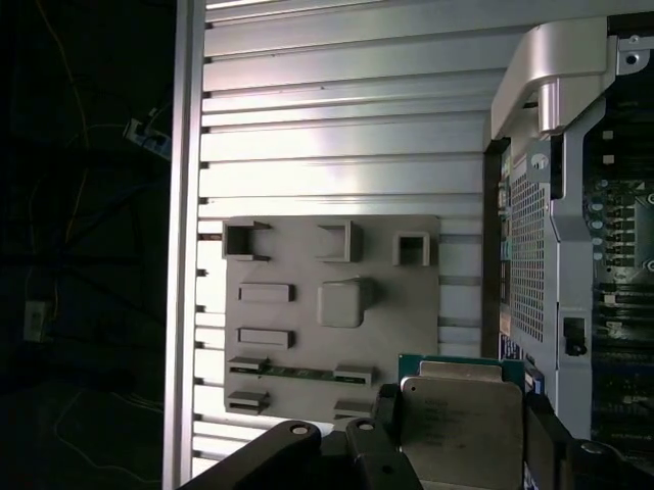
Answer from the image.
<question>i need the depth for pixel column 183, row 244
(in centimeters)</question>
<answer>About 44.9 cm from the camera.</answer>
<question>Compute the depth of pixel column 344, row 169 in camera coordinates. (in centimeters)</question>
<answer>40.5 cm from the camera.</answer>
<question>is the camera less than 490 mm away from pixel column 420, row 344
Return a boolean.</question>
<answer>True</answer>
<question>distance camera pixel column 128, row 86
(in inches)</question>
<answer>The depth is 52.5 in.</answer>
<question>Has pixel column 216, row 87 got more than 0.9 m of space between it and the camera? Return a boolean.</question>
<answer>False</answer>
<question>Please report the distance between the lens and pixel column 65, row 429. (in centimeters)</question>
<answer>Its depth is about 134.1 cm.</answer>
